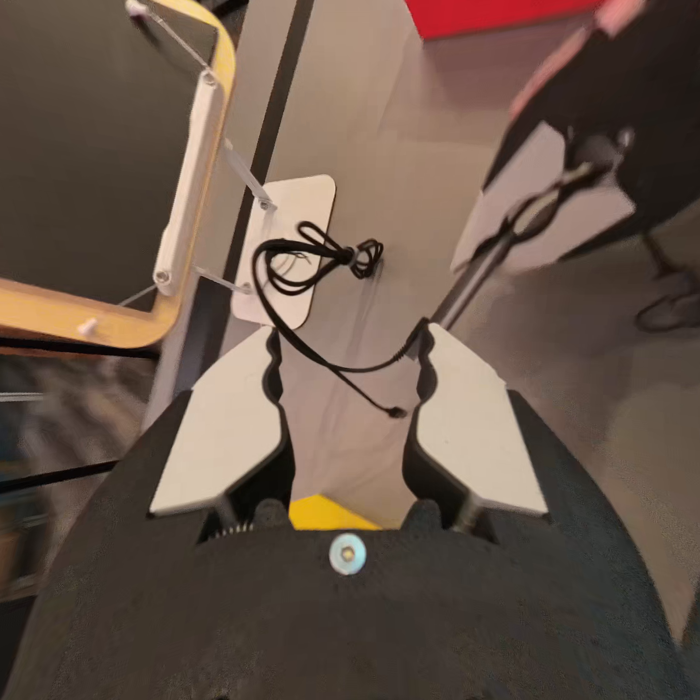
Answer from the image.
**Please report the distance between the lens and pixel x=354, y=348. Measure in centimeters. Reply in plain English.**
Approximately 36.9 cm.

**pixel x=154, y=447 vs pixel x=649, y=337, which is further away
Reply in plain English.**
Pixel x=649, y=337, I'd say.

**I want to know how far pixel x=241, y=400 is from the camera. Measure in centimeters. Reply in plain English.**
That's 8.5 cm.

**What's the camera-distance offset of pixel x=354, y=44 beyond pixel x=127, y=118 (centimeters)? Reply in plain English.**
Looks like 15.1 cm.

